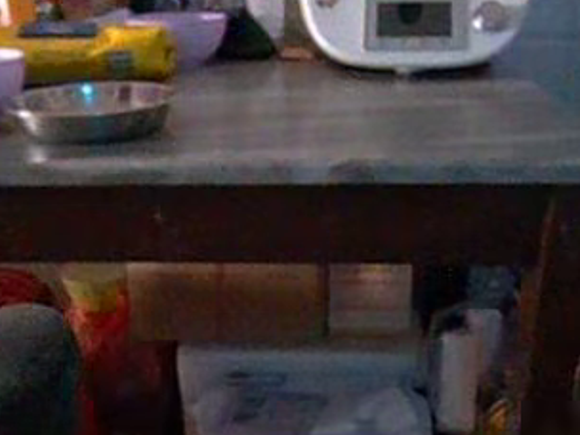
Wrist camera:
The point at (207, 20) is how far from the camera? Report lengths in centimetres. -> 107.1
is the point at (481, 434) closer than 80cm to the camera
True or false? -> false
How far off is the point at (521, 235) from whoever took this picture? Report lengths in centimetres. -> 62.6
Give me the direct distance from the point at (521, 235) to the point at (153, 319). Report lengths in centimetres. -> 68.7
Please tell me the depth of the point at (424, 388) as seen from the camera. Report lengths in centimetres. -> 111.1
